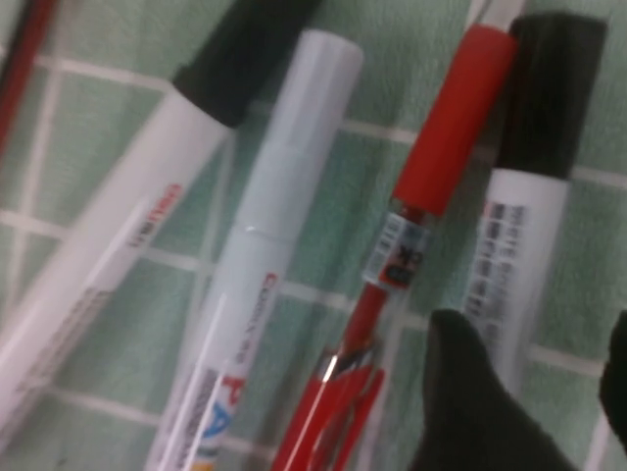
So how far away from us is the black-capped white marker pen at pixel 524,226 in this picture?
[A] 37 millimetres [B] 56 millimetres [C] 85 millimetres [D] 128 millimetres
D
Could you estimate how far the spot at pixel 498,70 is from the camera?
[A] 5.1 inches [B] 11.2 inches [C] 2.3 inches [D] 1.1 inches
A
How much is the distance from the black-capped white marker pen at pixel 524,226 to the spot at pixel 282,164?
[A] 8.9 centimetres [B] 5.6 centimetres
B
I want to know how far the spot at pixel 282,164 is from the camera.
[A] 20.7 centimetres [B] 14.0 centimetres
B
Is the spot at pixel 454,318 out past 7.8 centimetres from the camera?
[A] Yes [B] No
A
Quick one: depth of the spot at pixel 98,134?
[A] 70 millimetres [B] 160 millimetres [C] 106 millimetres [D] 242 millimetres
B
